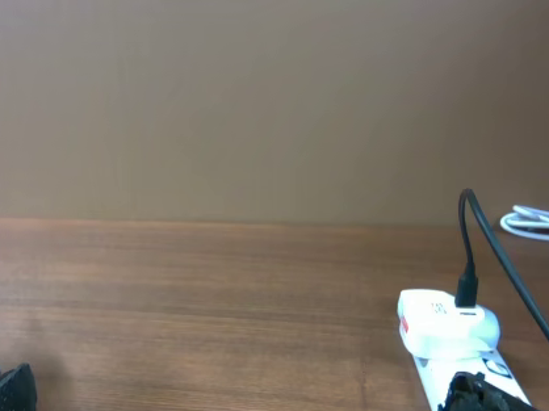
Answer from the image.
Give your best guess for how wide the white plug at (x=443, y=319) is. In m, please. Tell me briefly.
Answer:
About 0.073 metres, judging by the image.
Please tell me the depth of the white plug at (x=443, y=319) as seen from the camera. In m, please. Tell me briefly.
Answer:
The camera is 0.334 metres from the white plug at (x=443, y=319).
